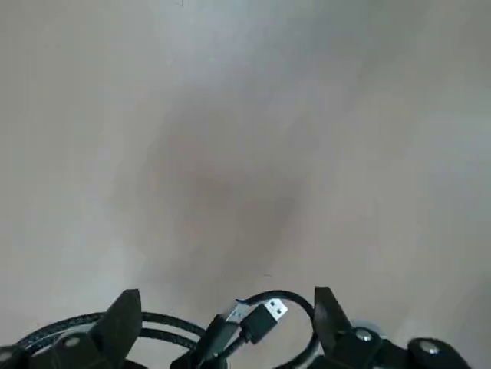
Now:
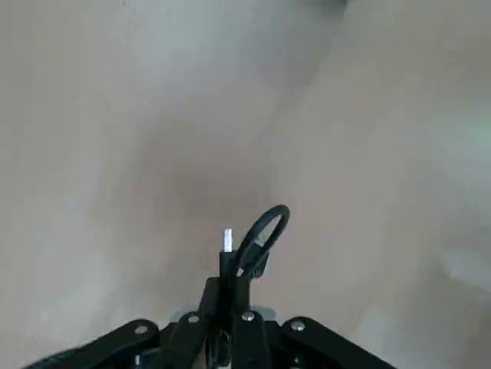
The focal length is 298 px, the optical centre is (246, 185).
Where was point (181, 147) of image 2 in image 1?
[207, 123]
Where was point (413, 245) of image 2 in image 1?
[468, 243]
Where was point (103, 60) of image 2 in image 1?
[127, 27]
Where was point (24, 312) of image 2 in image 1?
[44, 294]
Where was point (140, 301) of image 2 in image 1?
[159, 290]
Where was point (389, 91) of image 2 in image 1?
[443, 62]
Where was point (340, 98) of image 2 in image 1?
[384, 70]
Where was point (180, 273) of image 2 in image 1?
[203, 262]
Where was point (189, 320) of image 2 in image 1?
on the gripper
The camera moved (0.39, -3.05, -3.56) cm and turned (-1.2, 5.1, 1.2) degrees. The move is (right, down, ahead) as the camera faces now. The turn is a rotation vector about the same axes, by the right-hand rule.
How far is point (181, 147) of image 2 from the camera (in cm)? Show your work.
Match in image 1: (207, 123)
Lens distortion: small
Corrected for the turn = (207, 123) rotated by (1.2, -5.1, -1.2) degrees = (178, 117)
Parallax in y = 117 - 147 = -30 px
Pixels from centre = 117 - 185 = -68 px
Depth = (focal length * move down - pixels from centre * move ahead) / parallax = (298 * (-3.05) - (-68) * (-3.56)) / (-30) = (-908.9 - 242.08) / (-30) = -1150.98 / (-30) = 38.4 cm
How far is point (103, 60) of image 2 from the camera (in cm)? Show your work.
Match in image 1: (127, 27)
Lens distortion: small
Corrected for the turn = (127, 27) rotated by (1.2, -5.1, -1.2) degrees = (90, 15)
Parallax in y = 15 - 60 = -45 px
Pixels from centre = 15 - 185 = -170 px
Depth = (focal length * move down - pixels from centre * move ahead) / parallax = (298 * (-3.05) - (-170) * (-3.56)) / (-45) = (-908.9 - 605.2) / (-45) = -1514.1 / (-45) = 33.6 cm
